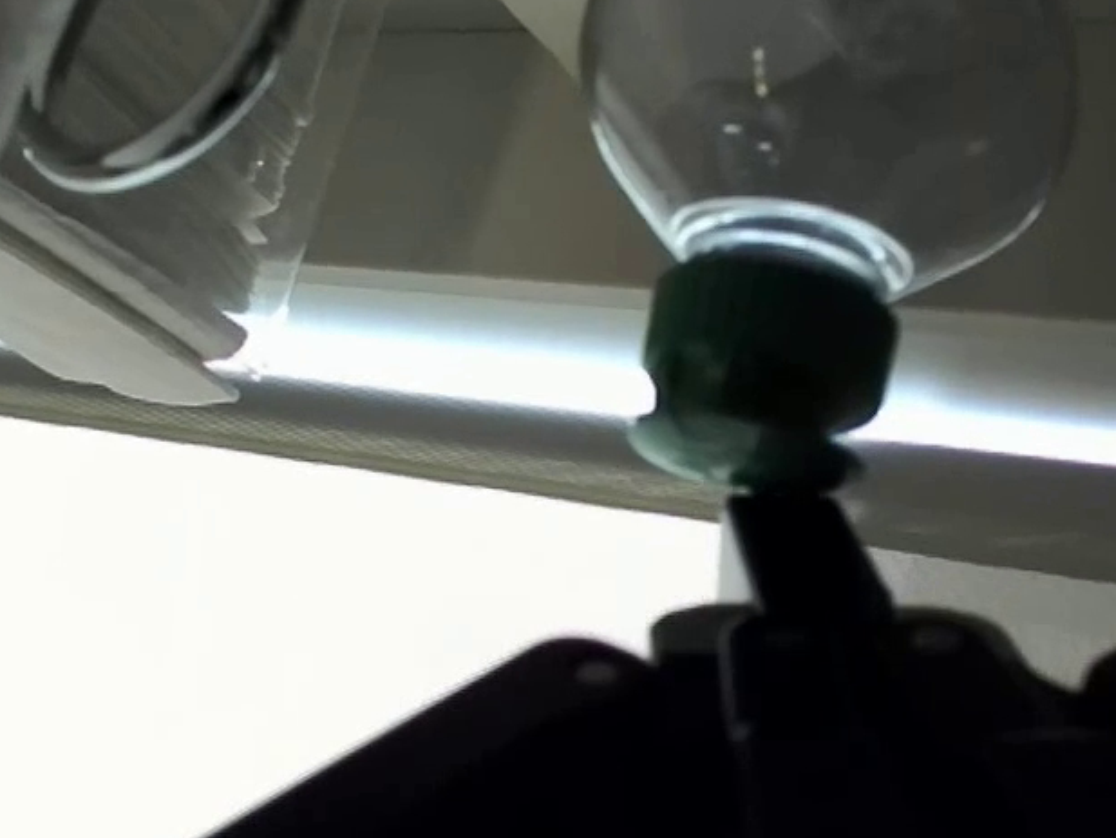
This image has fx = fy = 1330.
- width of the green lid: 29 mm
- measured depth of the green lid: 150 mm
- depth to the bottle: 152 mm
